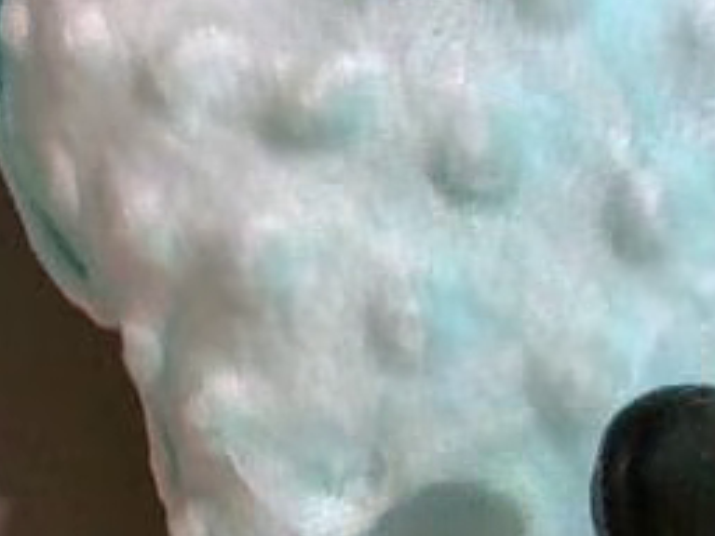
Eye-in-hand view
Operator: Could you tell me how far apart the spot at [372, 230] and the spot at [613, 478] really are? No need to be exact. Answer in a sentence.
Robot: The spot at [372, 230] and the spot at [613, 478] are 46 millimetres apart.
Operator: What's the camera's distance to the spot at [196, 12]? No need to be exact. Answer in a sentence.
Robot: From the lens, the spot at [196, 12] is about 148 millimetres away.
Operator: Estimate the depth separation of the spot at [652, 325] relative to the spot at [705, 397]. No need to be exact. Answer in a sentence.
Robot: The depth gap between the spot at [705, 397] and the farther spot at [652, 325] is 36 millimetres.
Operator: Taking the spot at [613, 478] as the closer one, how much farther is the spot at [613, 314]? No need to be exact. Answer in a sentence.
Robot: The depth offset of the spot at [613, 314] relative to the spot at [613, 478] is 31 millimetres.
Operator: the spot at [599, 82] further than 300 millimetres from cam
Robot: No.
